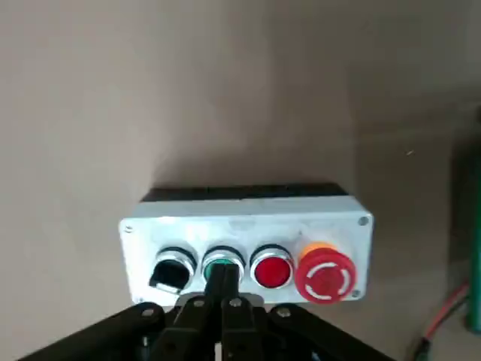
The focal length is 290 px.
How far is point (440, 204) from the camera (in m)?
0.261
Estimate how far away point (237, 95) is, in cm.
23.3
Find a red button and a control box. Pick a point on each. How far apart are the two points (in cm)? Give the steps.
Red button: at (326, 272), depth ~ 18.1 cm
Control box: at (296, 240), depth ~ 19.6 cm
Difference in the image plane ~ 2.4 cm
Depth difference = 19.6 - 18.1 = 1.5 cm
Total distance = sqrt(difference in the image plane**2 + depth difference**2) = sqrt(2.4**2 + 1.5**2) = 2.8 cm
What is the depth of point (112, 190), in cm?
25.5
